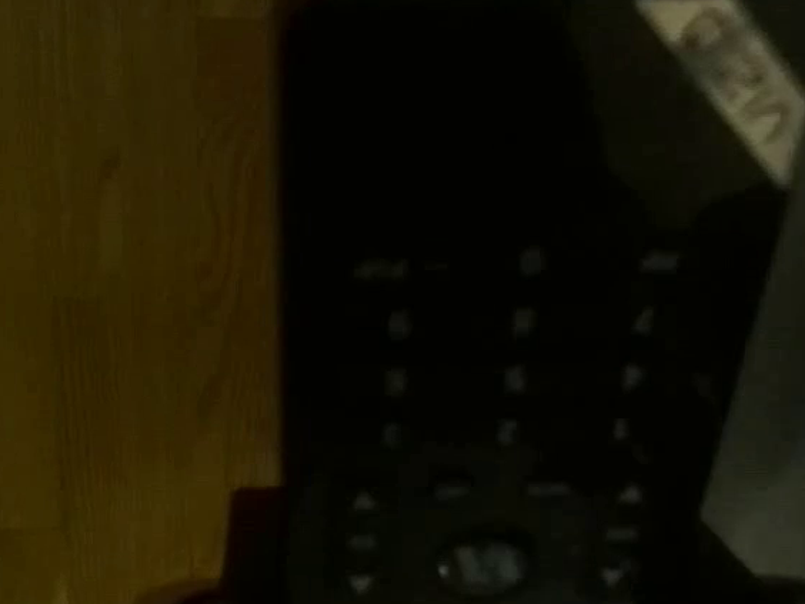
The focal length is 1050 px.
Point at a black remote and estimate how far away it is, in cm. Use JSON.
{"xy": [534, 204], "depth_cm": 12.3}
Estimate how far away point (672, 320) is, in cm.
13.1
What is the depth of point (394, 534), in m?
0.146
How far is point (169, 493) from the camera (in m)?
0.901
